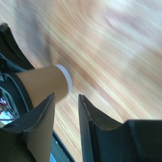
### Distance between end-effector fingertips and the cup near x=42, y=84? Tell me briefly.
8.4 centimeters, roughly.

